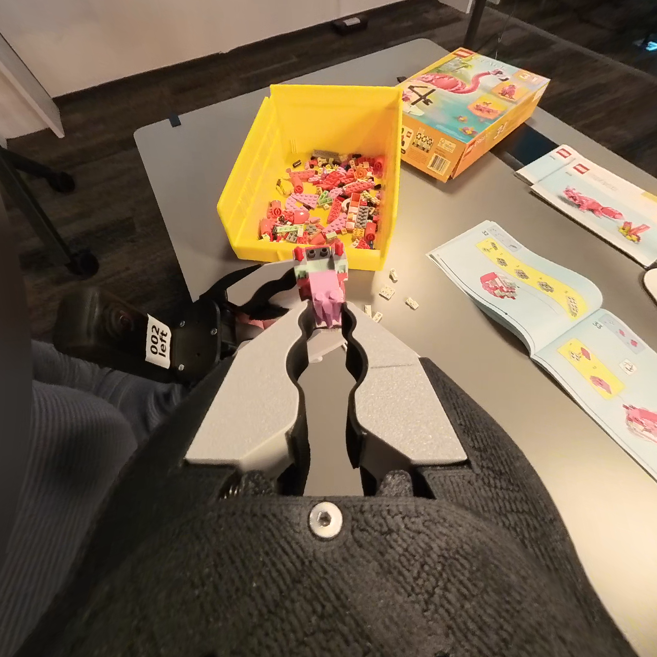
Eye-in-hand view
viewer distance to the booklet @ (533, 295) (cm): 35.4
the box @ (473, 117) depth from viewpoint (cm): 44.8
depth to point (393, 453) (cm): 6.6
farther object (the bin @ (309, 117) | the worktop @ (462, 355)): bin
